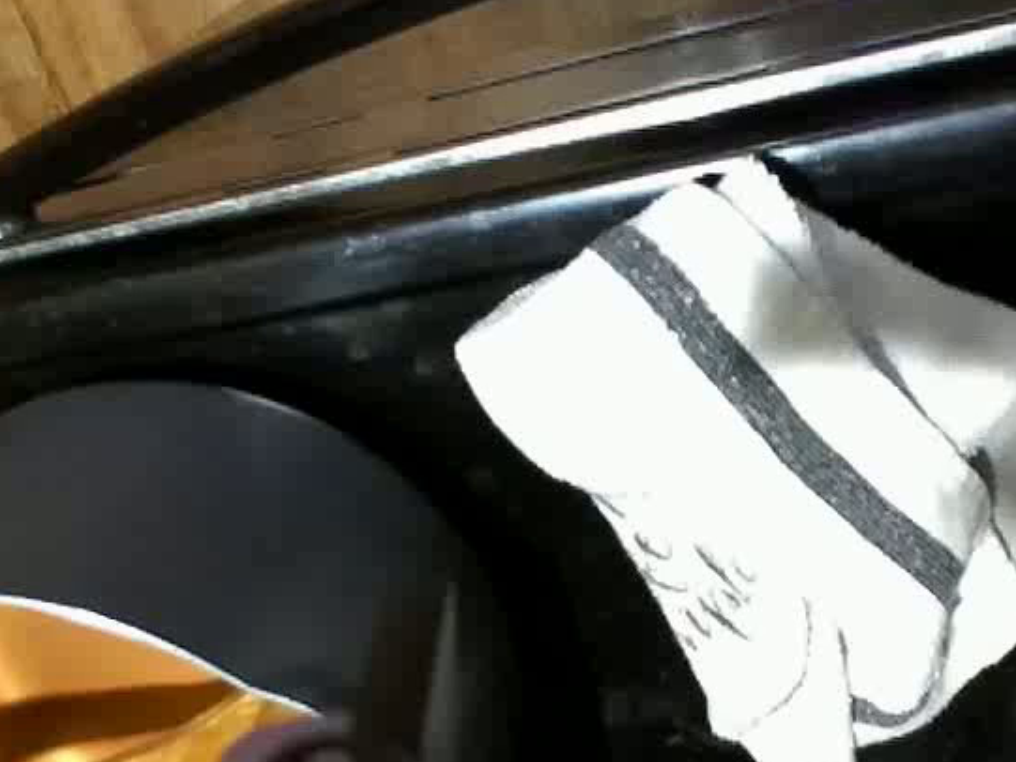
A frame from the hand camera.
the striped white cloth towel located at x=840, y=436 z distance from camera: 36.3 cm
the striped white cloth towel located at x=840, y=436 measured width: 13.0 cm
